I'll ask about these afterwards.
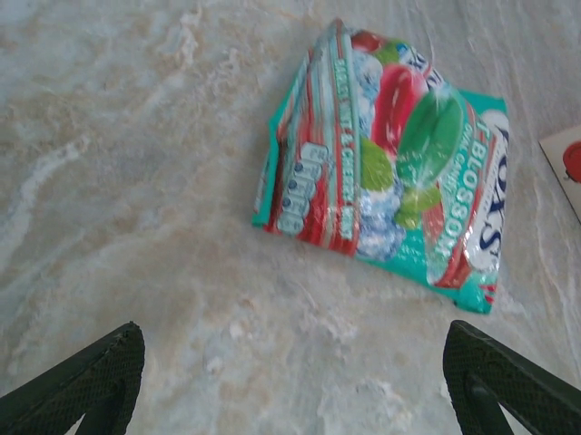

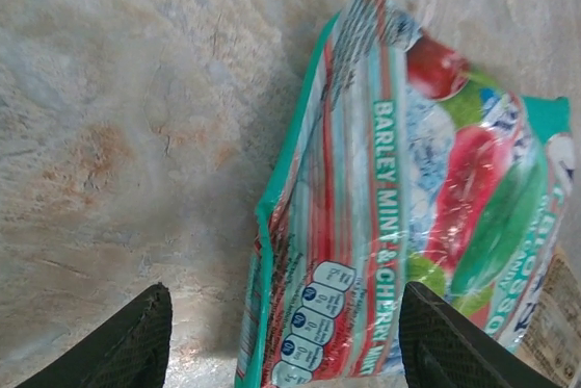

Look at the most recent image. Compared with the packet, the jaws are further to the left in the image.
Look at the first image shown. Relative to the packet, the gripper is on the left.
